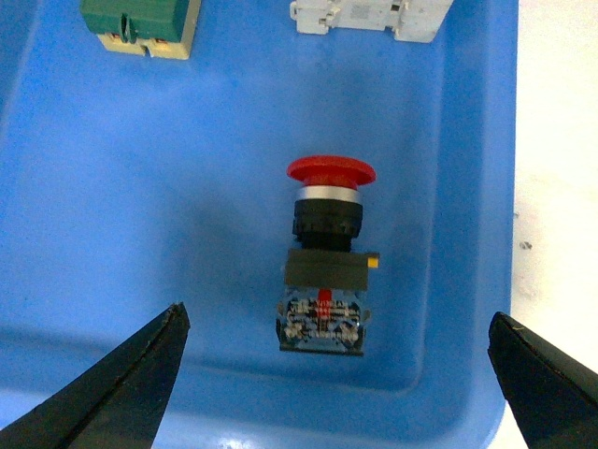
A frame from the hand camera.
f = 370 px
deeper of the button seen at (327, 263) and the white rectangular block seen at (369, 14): The white rectangular block.
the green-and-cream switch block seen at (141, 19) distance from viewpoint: 167 millimeters.
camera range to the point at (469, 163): 166 millimeters.
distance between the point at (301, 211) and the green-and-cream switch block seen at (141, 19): 115 millimeters.
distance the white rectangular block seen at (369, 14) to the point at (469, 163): 93 millimeters.
